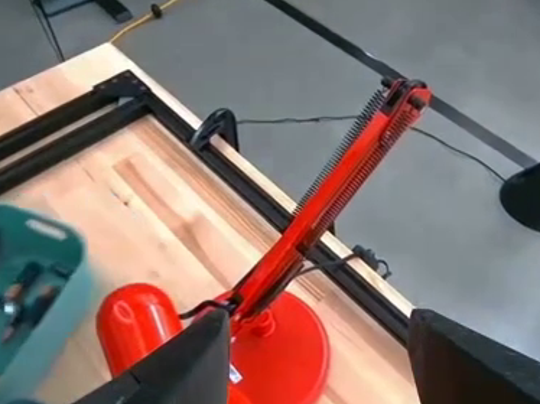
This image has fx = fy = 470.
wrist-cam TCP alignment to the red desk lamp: left by 1 cm and down by 20 cm
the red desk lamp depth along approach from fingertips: 30 cm
